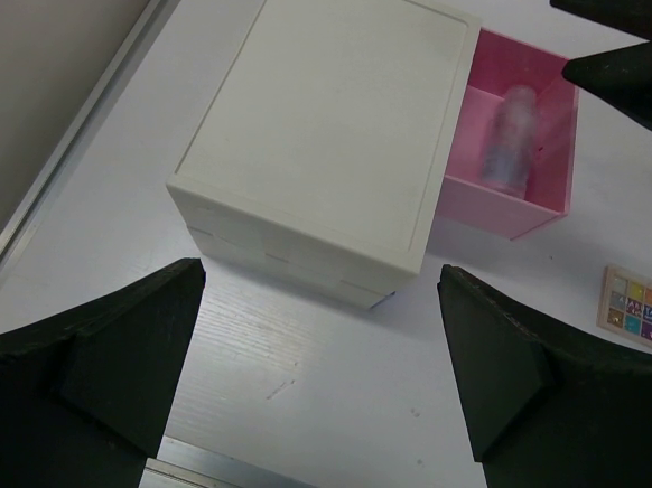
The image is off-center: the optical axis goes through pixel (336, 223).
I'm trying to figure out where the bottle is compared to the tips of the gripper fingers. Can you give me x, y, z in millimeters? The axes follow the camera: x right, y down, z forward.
[153, -75, 223]
